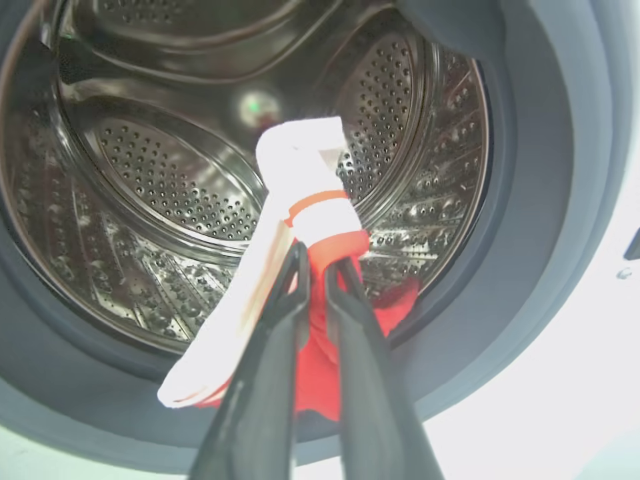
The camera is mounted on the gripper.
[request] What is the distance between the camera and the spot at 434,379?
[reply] 9.3 inches.
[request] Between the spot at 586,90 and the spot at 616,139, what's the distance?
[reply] 1.3 inches.
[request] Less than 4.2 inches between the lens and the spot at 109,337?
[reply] No.
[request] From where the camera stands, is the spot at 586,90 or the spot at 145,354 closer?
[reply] The spot at 586,90.
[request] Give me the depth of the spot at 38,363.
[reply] 7.1 inches.
